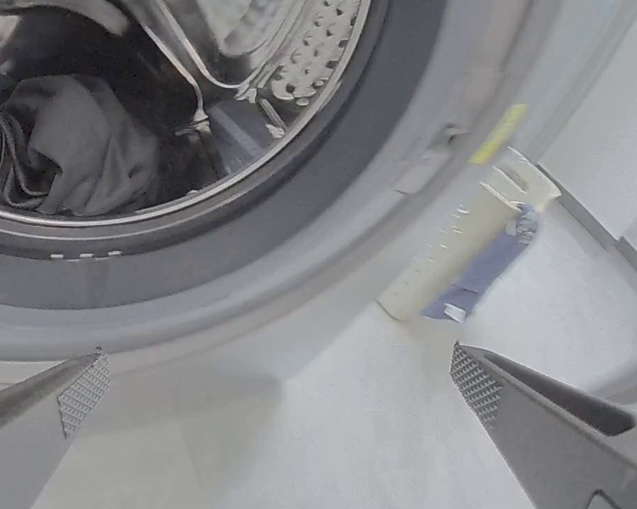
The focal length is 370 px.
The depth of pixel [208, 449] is 47 cm.
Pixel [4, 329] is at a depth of 17 cm.
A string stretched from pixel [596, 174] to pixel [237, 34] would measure 231 cm.
